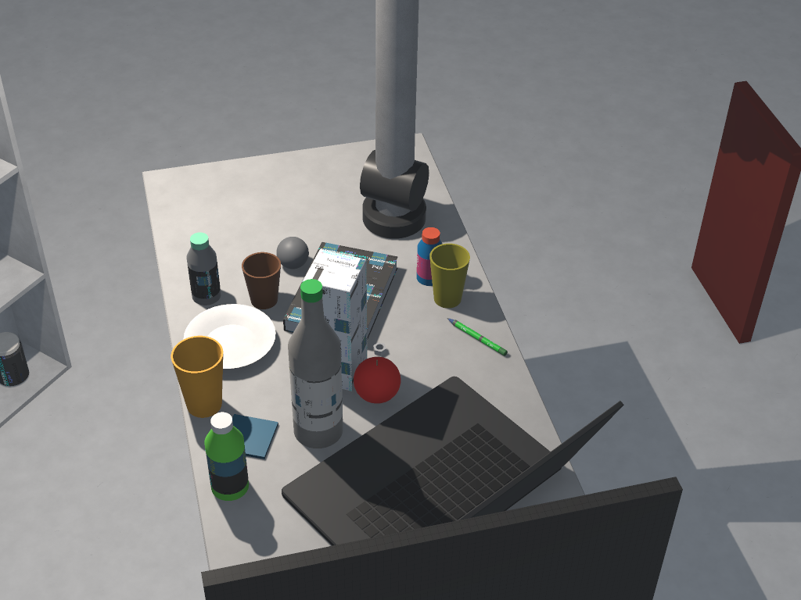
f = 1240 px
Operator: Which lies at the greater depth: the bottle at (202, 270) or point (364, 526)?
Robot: bottle at (202, 270)
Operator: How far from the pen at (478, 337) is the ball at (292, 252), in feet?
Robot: 1.2
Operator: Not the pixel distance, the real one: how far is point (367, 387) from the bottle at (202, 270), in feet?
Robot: 1.2
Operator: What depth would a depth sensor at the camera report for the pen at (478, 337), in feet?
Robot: 6.7
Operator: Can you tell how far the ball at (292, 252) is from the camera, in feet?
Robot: 7.0
